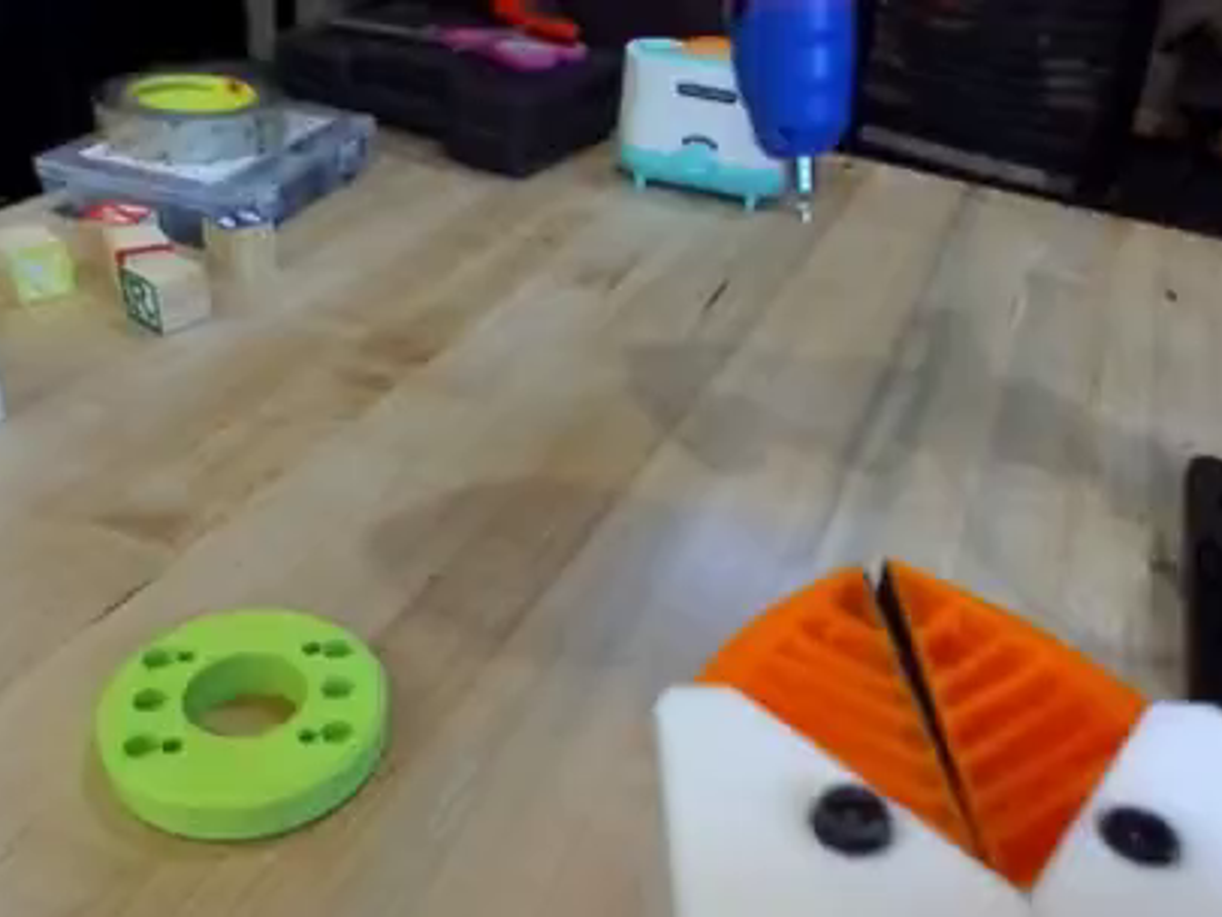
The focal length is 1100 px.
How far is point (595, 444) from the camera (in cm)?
53.3
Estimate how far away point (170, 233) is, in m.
0.66
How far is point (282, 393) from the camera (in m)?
0.54
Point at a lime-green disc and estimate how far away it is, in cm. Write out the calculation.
Pixel: (215, 785)
Edge pixels: (98, 725), (384, 725)
Size in pixels = 384 - 98 = 286 px
Real size: about 8.7 cm
Distance = focal length * real size / size in pixels = 1100 * 8.7 / 286 = 33.5 cm
